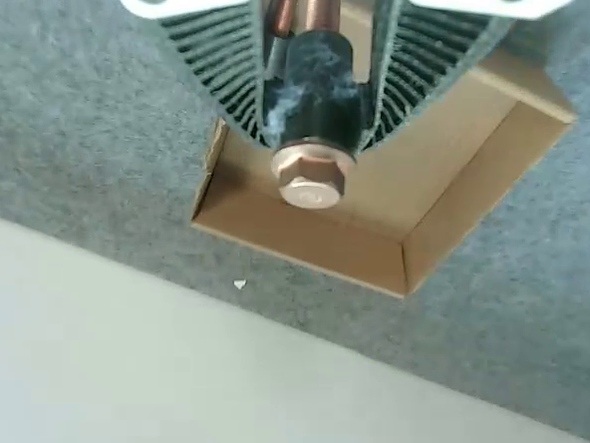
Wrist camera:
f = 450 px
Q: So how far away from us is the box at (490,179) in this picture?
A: Somewhere near 25.1cm.
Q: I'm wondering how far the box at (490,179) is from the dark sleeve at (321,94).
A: 17.7cm or so.
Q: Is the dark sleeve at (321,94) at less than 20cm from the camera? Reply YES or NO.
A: YES.
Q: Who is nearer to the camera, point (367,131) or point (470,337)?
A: That's point (367,131).
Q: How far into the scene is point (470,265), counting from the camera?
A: Roughly 34.4cm.
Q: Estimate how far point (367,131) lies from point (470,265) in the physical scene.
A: Roughly 26.7cm.
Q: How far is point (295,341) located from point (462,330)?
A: 14.8cm or so.
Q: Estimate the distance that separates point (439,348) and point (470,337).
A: It comes to 3.1cm.
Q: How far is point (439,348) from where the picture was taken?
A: Roughly 41.9cm.
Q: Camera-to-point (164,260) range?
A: Close to 36.9cm.
